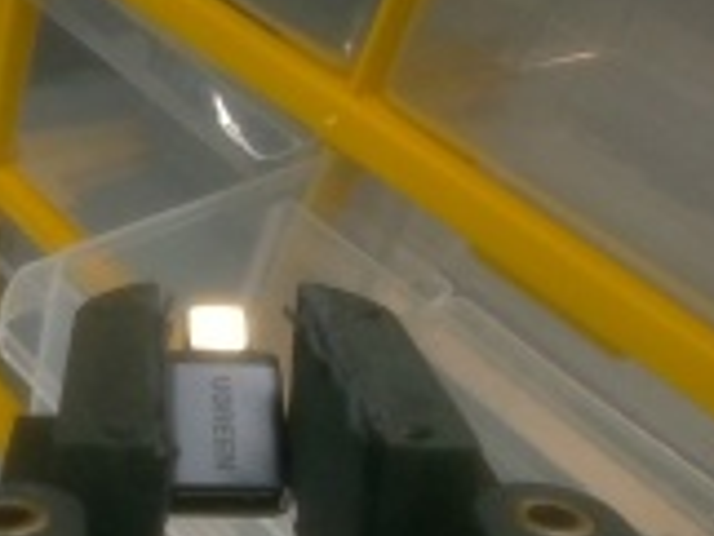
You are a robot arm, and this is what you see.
In three-dimensional space, how far apart are pixel (565,236) and pixel (108,454)? Reply in plain English. Somewhere around 15.4 cm.
Would you say pixel (290,241) is behind the open drawer @ (135,241), depth-wise, from the camera's view? Yes.
Estimate the distance that separates pixel (569,458) and the open drawer @ (135,241). Reply in plain English. About 10.3 cm.
